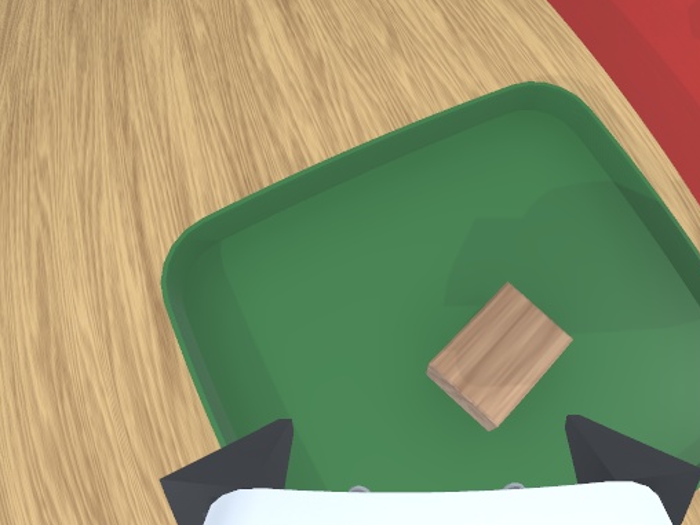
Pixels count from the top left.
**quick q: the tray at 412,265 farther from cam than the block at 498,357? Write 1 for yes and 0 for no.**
1

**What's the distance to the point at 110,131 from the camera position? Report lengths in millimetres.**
321 millimetres

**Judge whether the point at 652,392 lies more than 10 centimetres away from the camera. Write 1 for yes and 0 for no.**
1

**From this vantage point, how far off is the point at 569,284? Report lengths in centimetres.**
25.0 centimetres

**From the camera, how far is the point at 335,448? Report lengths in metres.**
0.230 metres

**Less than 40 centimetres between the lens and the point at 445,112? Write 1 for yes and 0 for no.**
1

